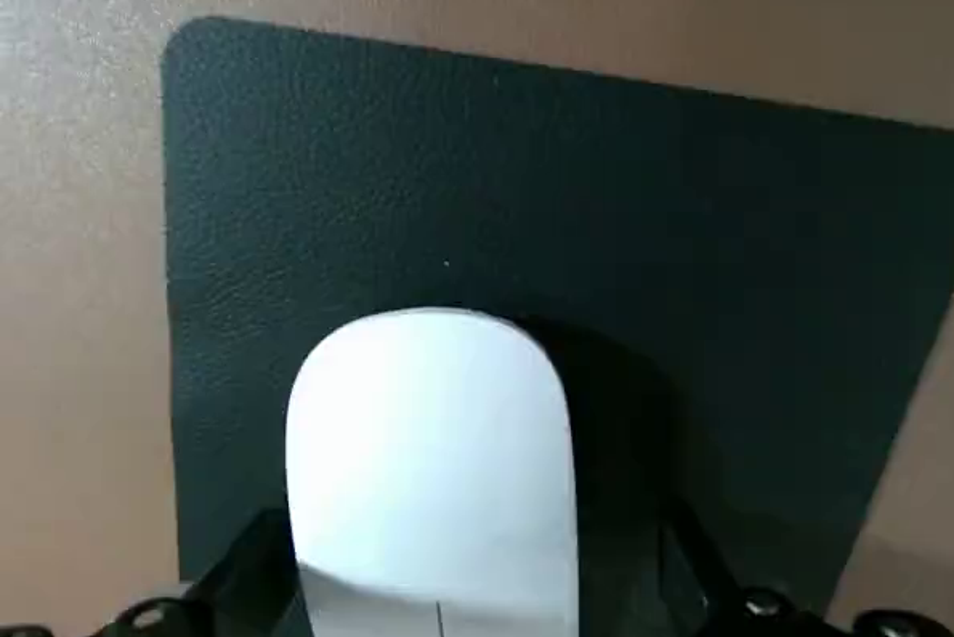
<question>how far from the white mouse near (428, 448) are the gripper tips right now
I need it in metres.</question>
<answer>0.050 metres</answer>
